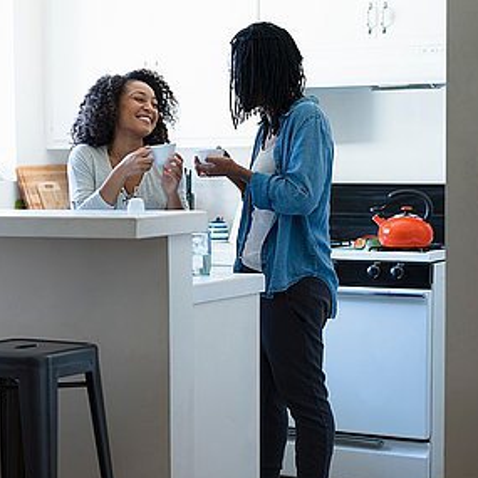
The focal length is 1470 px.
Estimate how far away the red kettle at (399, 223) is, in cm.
532.0
